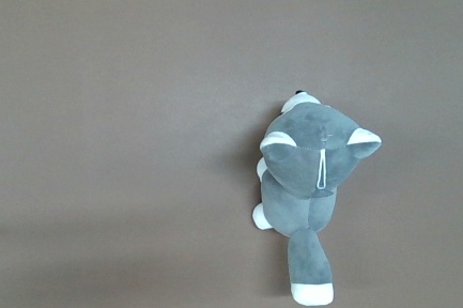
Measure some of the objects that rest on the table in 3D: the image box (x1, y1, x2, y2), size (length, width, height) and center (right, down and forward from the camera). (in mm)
gray plush toy: [252, 91, 382, 306]; [258, 125, 156]; [81, 55, 555] mm

